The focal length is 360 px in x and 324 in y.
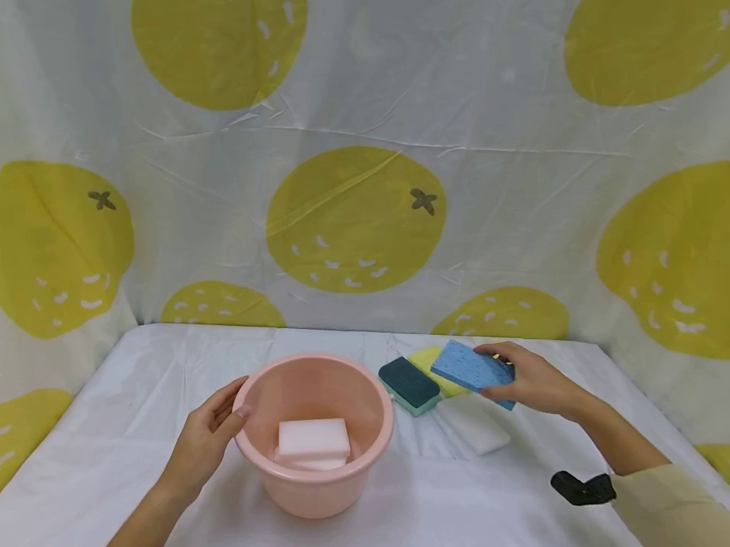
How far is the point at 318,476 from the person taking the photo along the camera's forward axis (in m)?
0.358

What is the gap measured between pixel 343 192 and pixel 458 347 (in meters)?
0.341

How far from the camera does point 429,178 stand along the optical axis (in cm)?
62.3

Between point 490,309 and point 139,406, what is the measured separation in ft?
2.294

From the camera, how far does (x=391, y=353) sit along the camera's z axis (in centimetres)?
73.6

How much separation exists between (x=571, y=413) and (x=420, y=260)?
355mm

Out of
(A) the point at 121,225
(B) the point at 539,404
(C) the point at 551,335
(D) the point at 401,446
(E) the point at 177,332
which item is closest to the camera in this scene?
(B) the point at 539,404

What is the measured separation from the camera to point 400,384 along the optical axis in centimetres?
62.6

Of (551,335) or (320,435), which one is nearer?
(320,435)

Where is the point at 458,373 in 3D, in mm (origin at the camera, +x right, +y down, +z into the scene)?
(135, 163, 551)

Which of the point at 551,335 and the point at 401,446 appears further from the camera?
the point at 551,335

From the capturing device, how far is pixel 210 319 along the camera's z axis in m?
0.761

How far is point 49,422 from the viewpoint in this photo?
1.659 feet

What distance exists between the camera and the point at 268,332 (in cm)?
76.8

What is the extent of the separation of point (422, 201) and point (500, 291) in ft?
0.901

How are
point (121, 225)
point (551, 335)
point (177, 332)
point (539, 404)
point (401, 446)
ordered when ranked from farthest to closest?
point (551, 335), point (177, 332), point (121, 225), point (401, 446), point (539, 404)

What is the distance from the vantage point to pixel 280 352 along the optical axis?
2.376 feet

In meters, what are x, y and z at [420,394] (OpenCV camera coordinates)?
(0.090, 0.224, 0.615)

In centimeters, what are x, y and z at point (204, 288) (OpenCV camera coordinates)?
(-33.8, 3.4, 71.1)

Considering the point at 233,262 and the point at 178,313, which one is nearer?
the point at 233,262

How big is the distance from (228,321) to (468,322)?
1.700 feet

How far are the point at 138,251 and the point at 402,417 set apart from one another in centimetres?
60.7

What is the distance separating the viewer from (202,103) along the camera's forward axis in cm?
52.5
